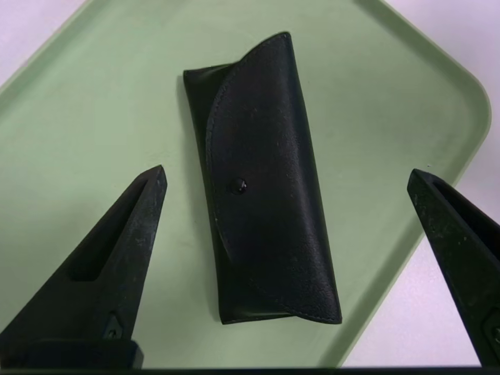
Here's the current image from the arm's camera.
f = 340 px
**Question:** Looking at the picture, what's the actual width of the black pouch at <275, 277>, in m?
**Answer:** 0.066 meters

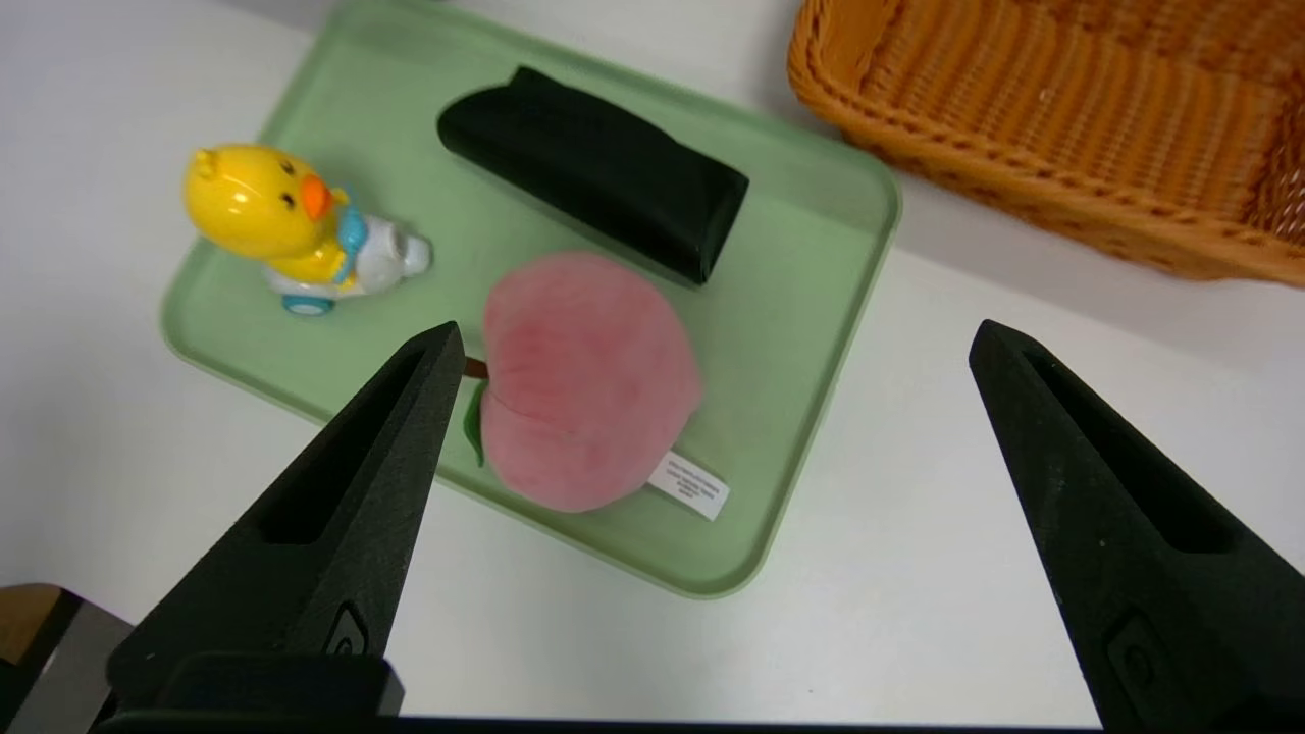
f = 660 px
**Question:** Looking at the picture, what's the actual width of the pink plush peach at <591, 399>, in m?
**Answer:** 0.106 meters

